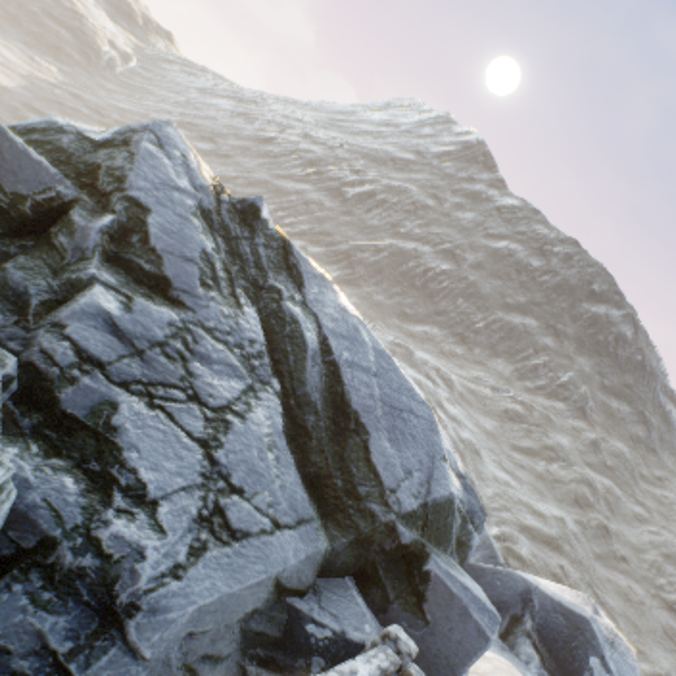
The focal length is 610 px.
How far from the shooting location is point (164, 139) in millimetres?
15298

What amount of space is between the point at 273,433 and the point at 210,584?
349 cm

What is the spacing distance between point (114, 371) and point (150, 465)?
1.81 metres

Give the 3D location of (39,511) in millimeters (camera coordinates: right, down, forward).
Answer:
(-4160, 2493, 8914)

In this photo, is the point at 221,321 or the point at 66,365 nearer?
the point at 66,365

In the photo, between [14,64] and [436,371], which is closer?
[436,371]

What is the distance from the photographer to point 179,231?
541 inches

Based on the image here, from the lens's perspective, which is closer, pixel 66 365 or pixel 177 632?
pixel 177 632

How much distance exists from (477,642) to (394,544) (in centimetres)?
289

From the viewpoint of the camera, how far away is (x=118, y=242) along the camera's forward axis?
43.0ft

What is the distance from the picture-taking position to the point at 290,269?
1586 cm

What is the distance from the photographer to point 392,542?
13184 mm

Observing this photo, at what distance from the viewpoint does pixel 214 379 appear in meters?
12.0

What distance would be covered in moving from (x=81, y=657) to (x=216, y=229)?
31.8ft

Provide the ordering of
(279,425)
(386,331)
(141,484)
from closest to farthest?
(141,484) < (279,425) < (386,331)

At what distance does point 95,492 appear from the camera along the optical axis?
9518mm

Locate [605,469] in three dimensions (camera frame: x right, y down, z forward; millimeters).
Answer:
(31523, 15558, 68355)

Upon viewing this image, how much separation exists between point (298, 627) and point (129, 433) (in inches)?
203

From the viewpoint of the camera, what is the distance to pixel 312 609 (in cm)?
1189

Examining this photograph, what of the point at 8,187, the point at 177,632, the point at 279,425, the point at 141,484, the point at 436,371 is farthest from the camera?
the point at 436,371

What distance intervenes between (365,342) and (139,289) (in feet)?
19.4

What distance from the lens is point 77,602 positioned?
348 inches

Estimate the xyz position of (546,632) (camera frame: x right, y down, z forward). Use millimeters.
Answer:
(6630, 9380, 18251)
